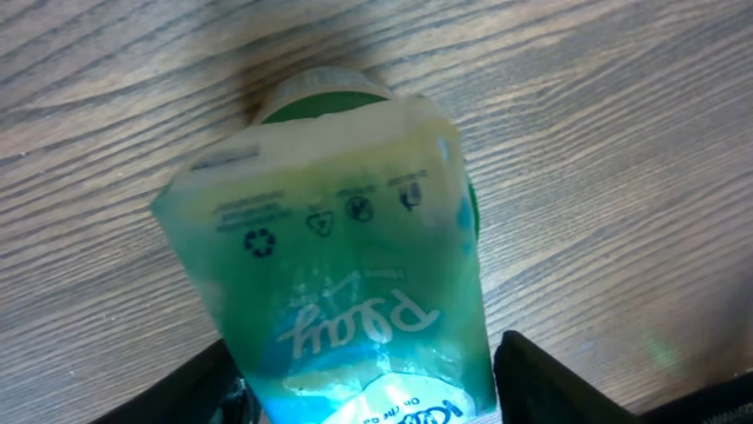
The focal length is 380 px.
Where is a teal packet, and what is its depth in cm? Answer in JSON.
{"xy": [314, 216], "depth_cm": 6.3}
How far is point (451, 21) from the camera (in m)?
0.153
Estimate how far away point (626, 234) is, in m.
0.221
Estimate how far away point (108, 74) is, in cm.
14.1
